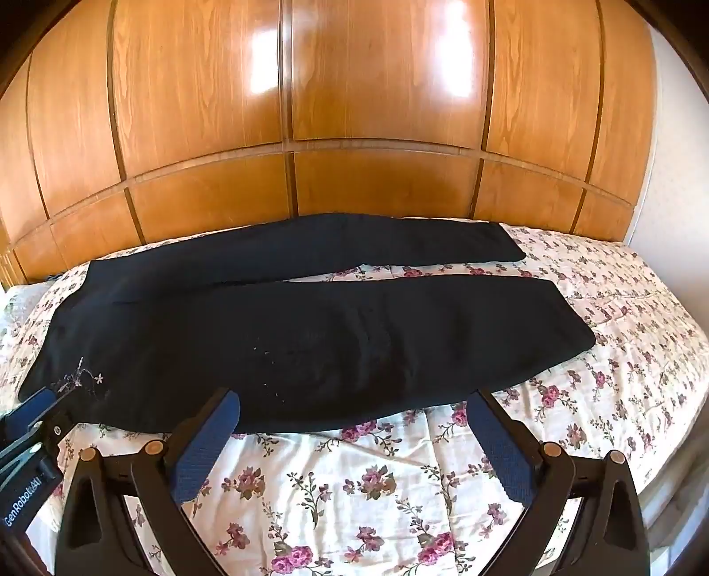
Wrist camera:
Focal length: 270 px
[request] Find the depth of the point at [347, 284].
(A) 0.339 meters
(B) 0.077 meters
(C) 0.162 meters
(D) 0.037 meters
[reply] A
[request] Determine whether the point at [311, 162] is positioned farther from the camera than the point at [406, 384].
(A) No
(B) Yes
[reply] B
[request] Depth estimate for the point at [278, 132], please.
(A) 0.583 meters
(B) 0.410 meters
(C) 0.289 meters
(D) 0.828 meters
[reply] B
